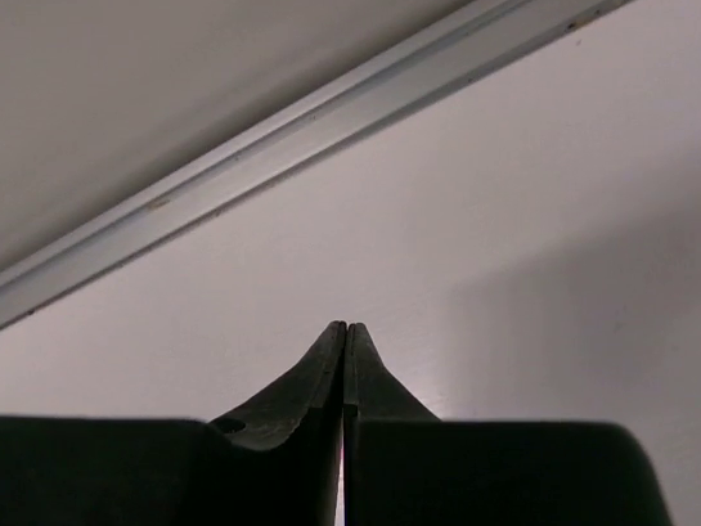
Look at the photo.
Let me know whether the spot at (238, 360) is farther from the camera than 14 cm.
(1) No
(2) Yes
2
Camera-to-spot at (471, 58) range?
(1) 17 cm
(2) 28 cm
2
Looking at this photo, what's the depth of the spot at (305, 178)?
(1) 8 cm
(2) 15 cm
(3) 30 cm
3
